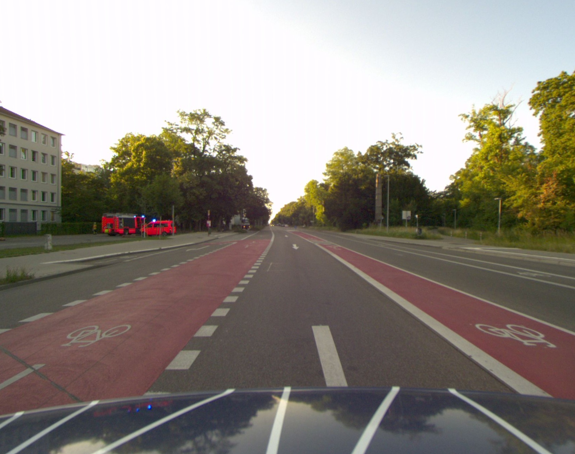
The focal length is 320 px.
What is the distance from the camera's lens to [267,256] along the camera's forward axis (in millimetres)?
16493

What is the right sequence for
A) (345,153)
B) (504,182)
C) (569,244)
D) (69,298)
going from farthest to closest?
(345,153) → (504,182) → (569,244) → (69,298)

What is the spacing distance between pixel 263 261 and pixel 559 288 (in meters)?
10.3

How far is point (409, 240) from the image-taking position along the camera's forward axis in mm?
33270

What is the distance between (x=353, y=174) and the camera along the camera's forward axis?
69.6m

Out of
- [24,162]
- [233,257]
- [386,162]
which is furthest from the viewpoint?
[386,162]

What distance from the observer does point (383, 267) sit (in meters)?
12.3

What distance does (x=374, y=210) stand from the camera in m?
69.4

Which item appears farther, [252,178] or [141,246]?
[252,178]

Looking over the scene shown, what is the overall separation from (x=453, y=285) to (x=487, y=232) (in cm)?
3799

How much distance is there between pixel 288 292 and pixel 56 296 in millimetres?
5873

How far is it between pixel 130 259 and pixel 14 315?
34.8 feet

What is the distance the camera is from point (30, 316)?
630 cm

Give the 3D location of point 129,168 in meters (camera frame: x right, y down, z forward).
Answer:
(-28.69, -10.59, 58.10)

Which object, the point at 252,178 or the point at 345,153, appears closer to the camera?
the point at 252,178

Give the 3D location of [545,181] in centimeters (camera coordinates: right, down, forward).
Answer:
(2426, -425, 3011)

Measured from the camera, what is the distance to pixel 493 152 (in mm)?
45573

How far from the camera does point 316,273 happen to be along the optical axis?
10.8 meters

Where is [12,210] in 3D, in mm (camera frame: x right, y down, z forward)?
(-41469, -2564, 48391)

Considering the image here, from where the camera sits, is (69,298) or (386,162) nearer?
(69,298)

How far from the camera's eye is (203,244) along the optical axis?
88.0 feet

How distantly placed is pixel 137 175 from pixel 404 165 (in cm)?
5746

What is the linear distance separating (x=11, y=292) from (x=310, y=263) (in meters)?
9.61
